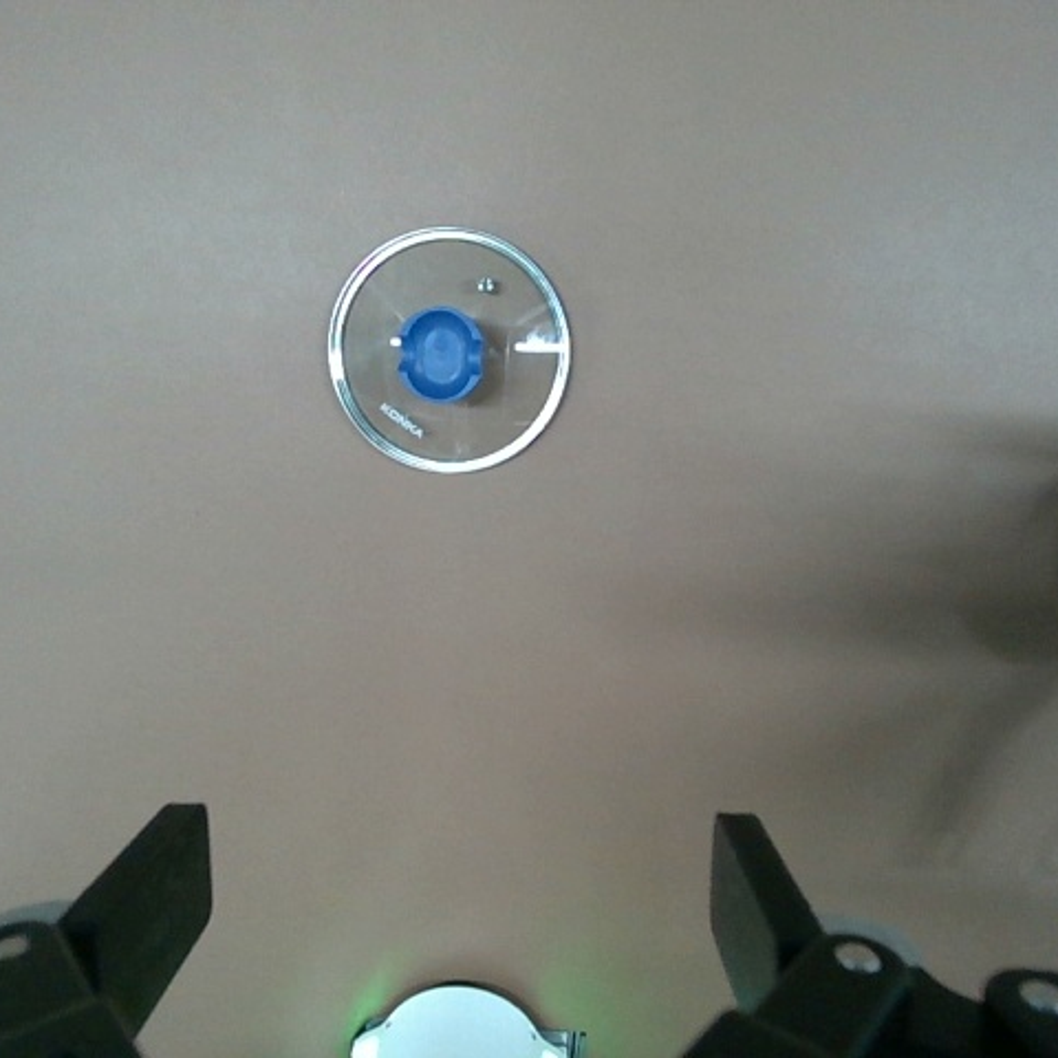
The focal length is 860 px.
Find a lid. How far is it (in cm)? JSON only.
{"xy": [448, 336], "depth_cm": 55.4}
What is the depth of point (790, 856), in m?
0.69
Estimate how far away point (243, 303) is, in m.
0.61
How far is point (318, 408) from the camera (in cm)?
62.9
